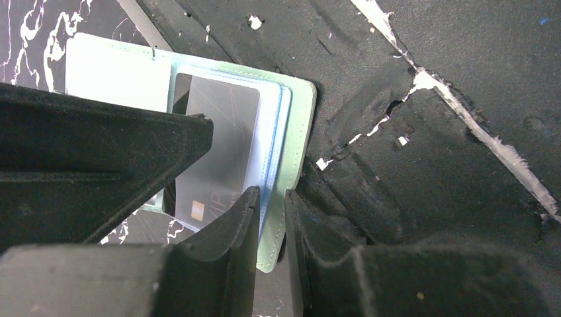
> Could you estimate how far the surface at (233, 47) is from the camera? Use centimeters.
I'd say 15.1 cm.
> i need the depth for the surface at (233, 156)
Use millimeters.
It's roughly 151 mm from the lens.
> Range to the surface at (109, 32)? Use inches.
Roughly 7.6 in.
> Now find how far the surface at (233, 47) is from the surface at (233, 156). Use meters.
Roughly 0.058 m.
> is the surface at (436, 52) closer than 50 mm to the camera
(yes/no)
No.
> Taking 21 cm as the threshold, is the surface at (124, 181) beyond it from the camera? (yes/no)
No.
